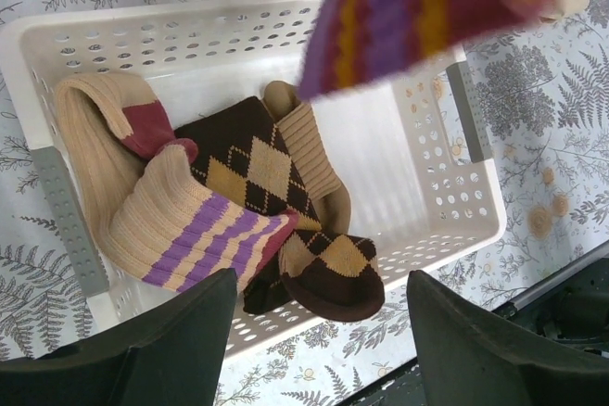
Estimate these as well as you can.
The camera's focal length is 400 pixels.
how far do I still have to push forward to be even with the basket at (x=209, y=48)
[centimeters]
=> 20 cm
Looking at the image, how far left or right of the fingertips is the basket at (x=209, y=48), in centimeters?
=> left by 8 cm
